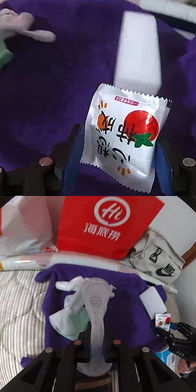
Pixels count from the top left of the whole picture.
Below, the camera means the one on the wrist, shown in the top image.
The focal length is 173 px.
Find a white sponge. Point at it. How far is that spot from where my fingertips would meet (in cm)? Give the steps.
Where the fingertips would meet: at (119, 132), depth ≈ 12.9 cm
White sponge: at (139, 51), depth ≈ 13.1 cm
Forward = object depth - fingertip depth = 13.1 - 12.9 = 0.2 cm
Right of the fingertips ≈ 1.6 cm
Down from the fingertips ≈ -6.2 cm
Total distance = √(forward² + right² + down²) = √(0.2² + 1.6² + (-6.2)²) = 6.4 cm
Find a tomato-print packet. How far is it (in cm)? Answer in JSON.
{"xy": [125, 138], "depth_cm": 10.3}
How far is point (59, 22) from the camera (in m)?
0.216
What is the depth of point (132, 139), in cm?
10.0
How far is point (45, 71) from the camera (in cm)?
19.2
